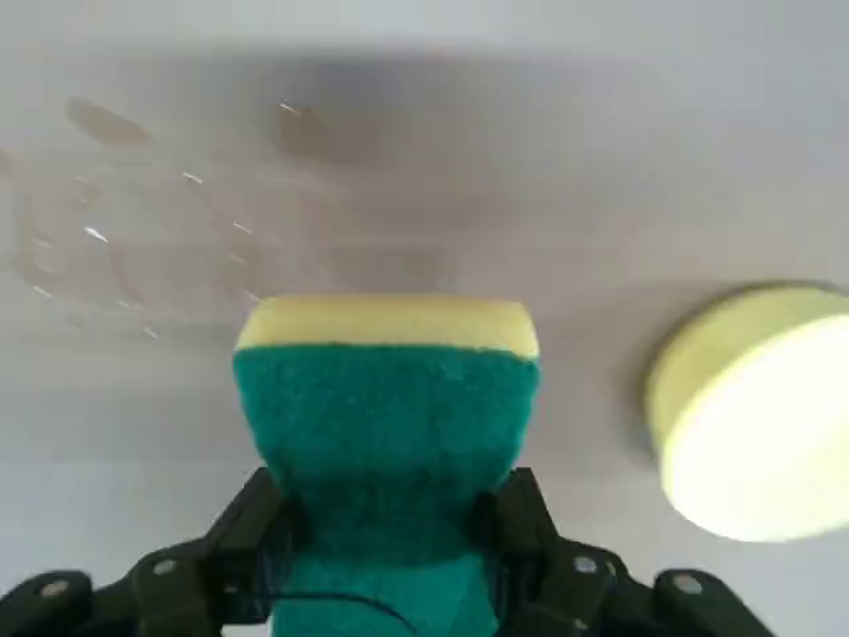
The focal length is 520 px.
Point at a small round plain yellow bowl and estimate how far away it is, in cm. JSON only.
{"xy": [747, 385], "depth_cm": 18.9}
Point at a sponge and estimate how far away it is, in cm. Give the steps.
Position in the image: (388, 404)
Endpoints: (268, 466), (511, 466)
Apparent span = 511 − 268 = 243 px
Actual span ≈ 5.5 cm
Depth = focal length × actual span / apparent span = 520 × 5.5 / 243 = 11.8 cm
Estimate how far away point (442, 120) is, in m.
0.175
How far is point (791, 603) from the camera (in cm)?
35.6
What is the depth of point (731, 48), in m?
0.169
